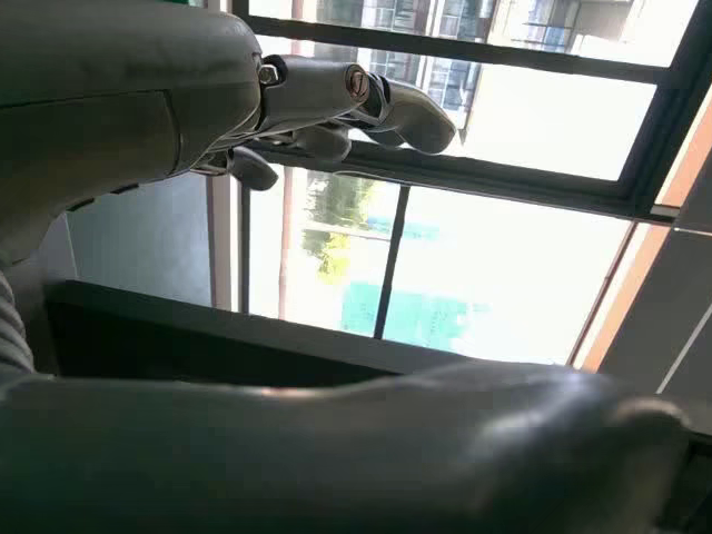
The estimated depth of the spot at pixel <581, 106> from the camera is 2233 mm.
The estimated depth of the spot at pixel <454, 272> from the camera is 2715 mm.
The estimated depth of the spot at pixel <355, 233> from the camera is 2721 mm.
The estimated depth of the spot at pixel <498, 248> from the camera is 2608 mm.
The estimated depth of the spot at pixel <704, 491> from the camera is 379 mm.
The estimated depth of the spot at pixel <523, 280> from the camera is 2663 mm.
